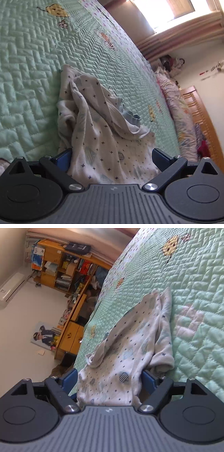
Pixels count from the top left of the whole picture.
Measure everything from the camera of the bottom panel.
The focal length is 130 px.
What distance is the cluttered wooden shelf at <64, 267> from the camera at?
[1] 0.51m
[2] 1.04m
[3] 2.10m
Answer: 3
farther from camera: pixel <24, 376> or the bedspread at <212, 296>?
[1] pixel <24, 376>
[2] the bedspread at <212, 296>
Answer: 1
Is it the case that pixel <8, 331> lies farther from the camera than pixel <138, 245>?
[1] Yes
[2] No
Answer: 1
